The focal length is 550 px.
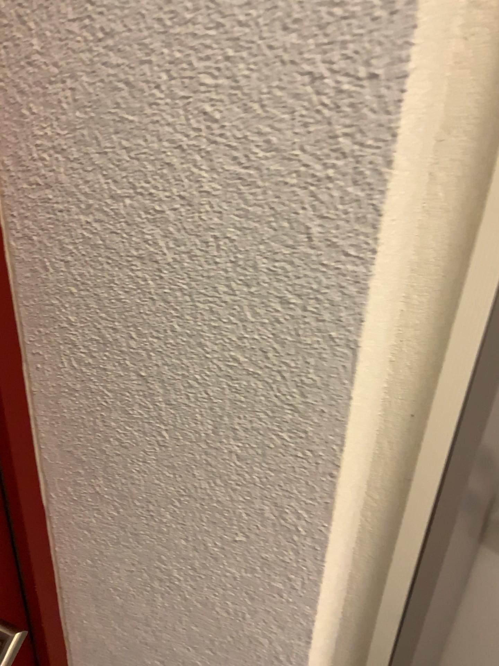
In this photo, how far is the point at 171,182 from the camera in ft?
1.23

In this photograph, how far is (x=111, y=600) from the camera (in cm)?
62

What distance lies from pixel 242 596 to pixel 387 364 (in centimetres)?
35

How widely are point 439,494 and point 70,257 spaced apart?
551mm

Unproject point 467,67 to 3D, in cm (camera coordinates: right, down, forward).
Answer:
(22, -26, 56)

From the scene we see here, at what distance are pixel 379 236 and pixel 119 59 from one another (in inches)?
7.9

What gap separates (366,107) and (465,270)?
14.0 inches

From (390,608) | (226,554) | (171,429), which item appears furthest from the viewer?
(390,608)

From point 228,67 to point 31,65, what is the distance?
154 millimetres

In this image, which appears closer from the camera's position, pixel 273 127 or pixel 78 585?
pixel 273 127

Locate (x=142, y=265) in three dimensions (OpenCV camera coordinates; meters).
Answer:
(-0.08, -0.04, 0.41)

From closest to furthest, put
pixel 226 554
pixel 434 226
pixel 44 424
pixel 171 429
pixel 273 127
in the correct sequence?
1. pixel 273 127
2. pixel 171 429
3. pixel 226 554
4. pixel 44 424
5. pixel 434 226

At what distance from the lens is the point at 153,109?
0.36 m

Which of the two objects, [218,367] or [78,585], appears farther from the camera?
[78,585]

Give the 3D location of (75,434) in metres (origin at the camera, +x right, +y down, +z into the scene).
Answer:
(-0.17, 0.10, 0.53)

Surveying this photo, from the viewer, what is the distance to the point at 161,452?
1.60ft

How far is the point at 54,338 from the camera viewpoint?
0.49m

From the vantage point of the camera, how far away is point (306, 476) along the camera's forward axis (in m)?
0.43

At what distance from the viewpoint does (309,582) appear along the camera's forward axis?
0.48 m

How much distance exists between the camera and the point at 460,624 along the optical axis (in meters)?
0.96

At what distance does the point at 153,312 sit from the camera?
43cm

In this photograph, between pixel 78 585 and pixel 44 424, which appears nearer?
pixel 44 424

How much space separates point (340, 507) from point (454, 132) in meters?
0.40
